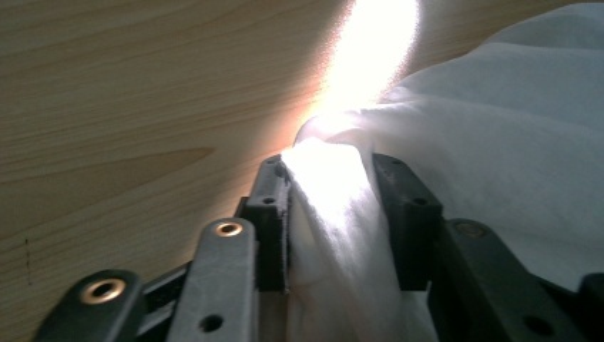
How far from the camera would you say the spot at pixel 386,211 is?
84 millimeters.

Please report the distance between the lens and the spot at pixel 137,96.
124 millimeters.

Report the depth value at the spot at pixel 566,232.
99 millimeters.

